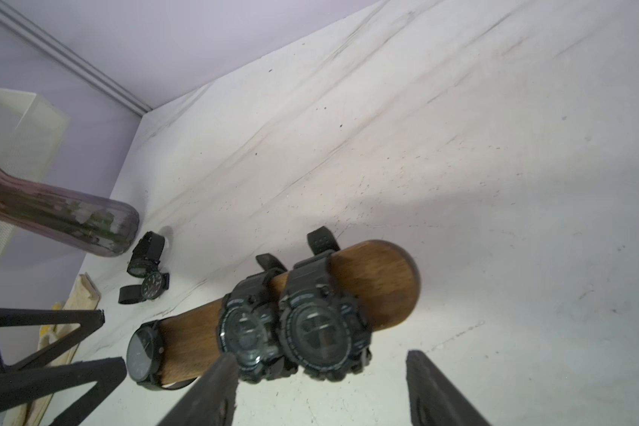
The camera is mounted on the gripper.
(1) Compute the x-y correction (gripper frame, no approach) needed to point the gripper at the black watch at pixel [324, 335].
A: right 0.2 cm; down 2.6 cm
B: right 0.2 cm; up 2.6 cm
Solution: A
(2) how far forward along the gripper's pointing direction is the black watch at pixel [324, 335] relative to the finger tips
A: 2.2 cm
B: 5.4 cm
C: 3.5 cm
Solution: C
